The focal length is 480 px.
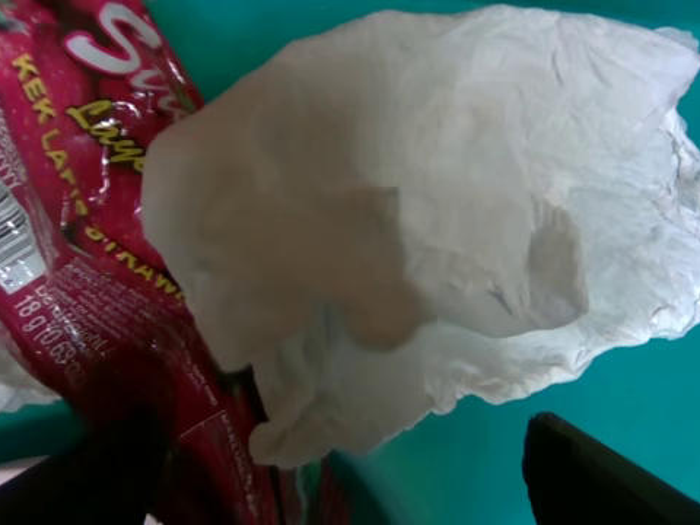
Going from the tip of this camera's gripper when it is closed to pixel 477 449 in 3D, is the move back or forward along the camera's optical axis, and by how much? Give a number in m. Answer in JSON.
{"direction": "forward", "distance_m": 0.042}

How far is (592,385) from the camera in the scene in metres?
0.135

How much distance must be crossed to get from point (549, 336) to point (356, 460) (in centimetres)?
6.3

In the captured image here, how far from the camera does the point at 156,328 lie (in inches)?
3.67

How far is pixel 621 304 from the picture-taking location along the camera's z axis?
0.115 metres

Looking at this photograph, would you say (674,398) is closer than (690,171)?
No

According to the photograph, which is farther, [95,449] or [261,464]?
[261,464]

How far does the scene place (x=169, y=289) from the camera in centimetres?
9.3

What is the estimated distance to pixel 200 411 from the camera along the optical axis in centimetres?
9.5

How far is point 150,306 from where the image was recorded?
0.305 ft

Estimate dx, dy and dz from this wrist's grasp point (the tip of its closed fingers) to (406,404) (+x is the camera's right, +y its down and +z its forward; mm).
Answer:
(14, -3, 8)

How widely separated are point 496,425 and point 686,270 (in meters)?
0.063

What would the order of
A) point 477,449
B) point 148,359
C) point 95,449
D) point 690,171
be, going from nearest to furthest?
point 95,449 → point 148,359 → point 690,171 → point 477,449

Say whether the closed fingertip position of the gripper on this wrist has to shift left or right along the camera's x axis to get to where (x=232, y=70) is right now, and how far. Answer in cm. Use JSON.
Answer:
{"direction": "left", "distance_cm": 2.7}

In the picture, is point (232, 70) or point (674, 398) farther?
point (674, 398)

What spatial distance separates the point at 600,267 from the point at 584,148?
0.095 ft

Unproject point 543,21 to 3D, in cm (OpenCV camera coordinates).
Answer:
(4.3, -5.3, 10.4)

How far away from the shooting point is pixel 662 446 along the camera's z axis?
14.0cm

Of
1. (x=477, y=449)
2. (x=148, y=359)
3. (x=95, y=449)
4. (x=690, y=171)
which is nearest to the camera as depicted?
(x=95, y=449)

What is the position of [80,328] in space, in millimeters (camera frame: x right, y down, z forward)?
(-53, 13, 92)

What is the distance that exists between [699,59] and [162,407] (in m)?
0.139

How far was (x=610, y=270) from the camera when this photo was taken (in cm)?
11.4

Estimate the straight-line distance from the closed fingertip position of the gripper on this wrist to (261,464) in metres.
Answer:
0.018

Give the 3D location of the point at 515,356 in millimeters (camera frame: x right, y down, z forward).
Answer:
(39, 22, 111)

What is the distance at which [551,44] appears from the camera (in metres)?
0.104

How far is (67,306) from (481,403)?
10.6 centimetres

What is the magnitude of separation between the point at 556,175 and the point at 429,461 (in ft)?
0.281
